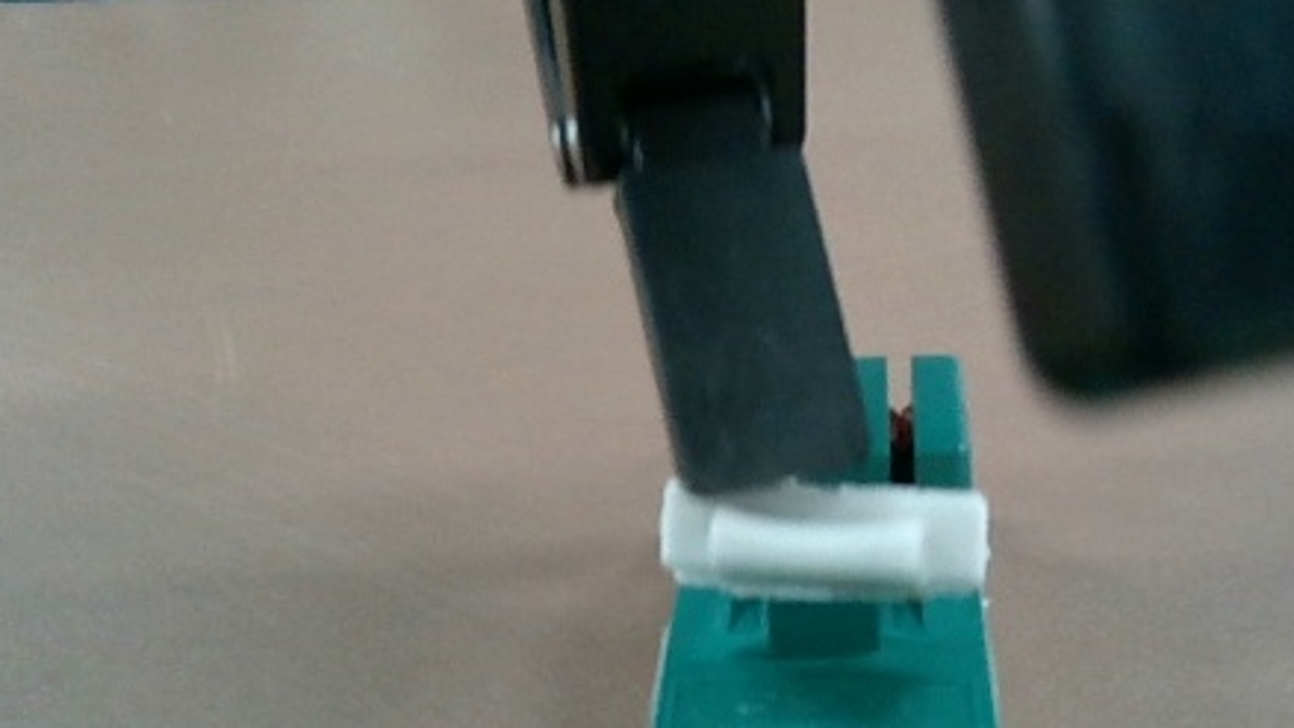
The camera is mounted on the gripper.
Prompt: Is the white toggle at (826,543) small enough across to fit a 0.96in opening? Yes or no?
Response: yes

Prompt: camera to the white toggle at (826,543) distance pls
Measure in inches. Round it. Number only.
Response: 5

